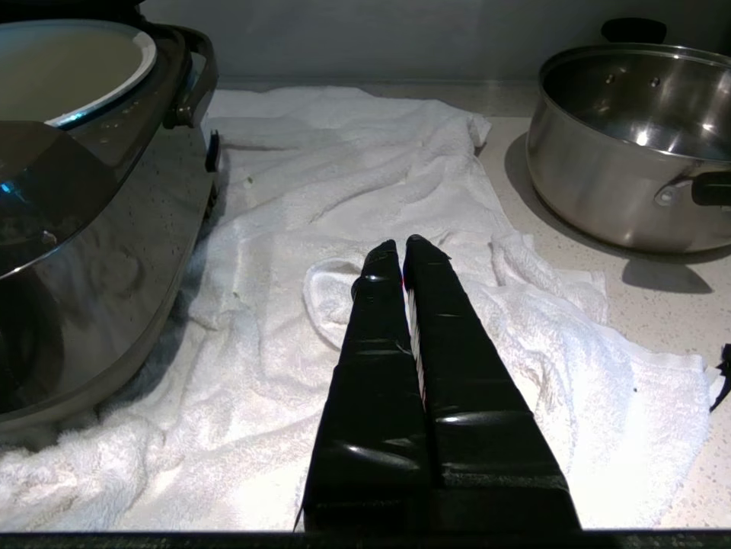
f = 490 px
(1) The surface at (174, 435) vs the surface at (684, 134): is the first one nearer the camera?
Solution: Yes.
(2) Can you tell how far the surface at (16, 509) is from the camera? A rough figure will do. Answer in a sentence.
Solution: The camera depth at the surface at (16, 509) is 285 millimetres.
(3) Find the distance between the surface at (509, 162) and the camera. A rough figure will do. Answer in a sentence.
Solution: The surface at (509, 162) sits 577 millimetres from the camera.
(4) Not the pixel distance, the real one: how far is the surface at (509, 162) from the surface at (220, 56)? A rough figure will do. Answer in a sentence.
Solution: The distance separating the surface at (509, 162) and the surface at (220, 56) is roughly 407 millimetres.
